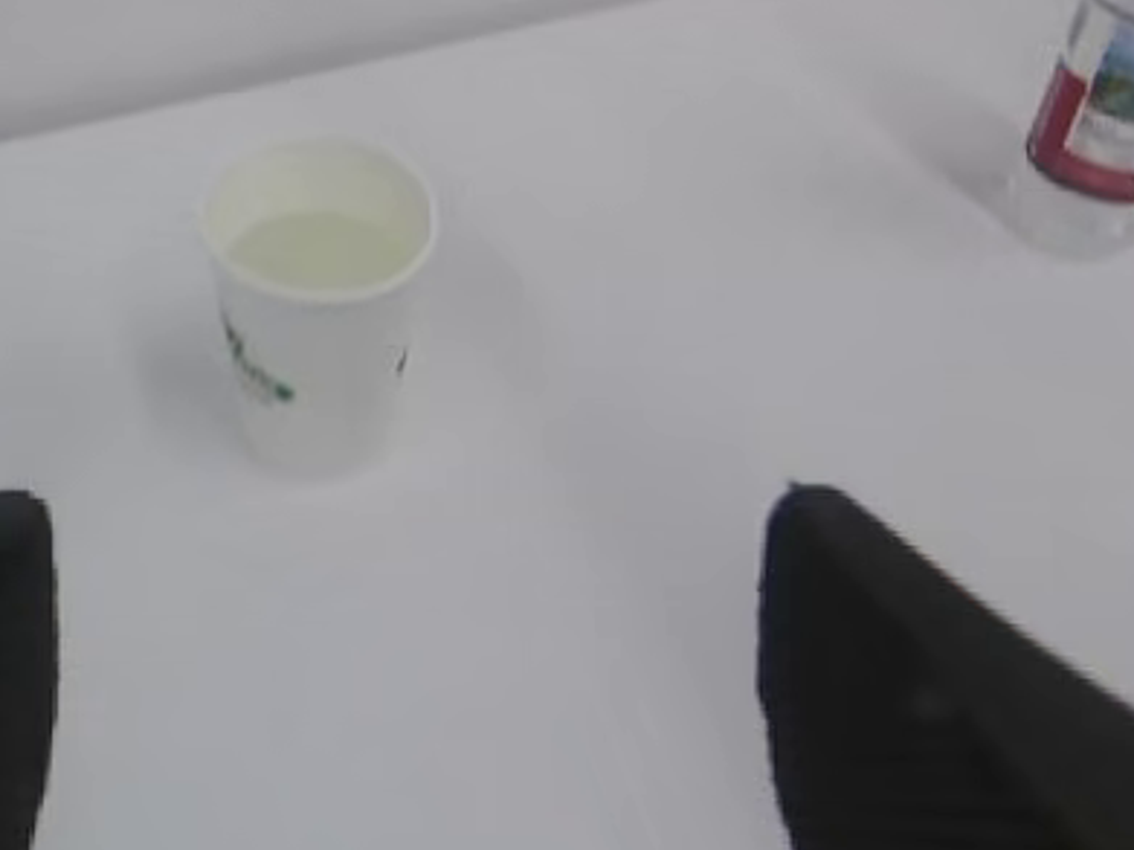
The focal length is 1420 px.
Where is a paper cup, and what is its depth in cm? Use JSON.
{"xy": [317, 300], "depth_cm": 45.0}
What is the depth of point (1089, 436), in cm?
56.8
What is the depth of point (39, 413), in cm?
55.7
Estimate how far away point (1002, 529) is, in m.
0.530
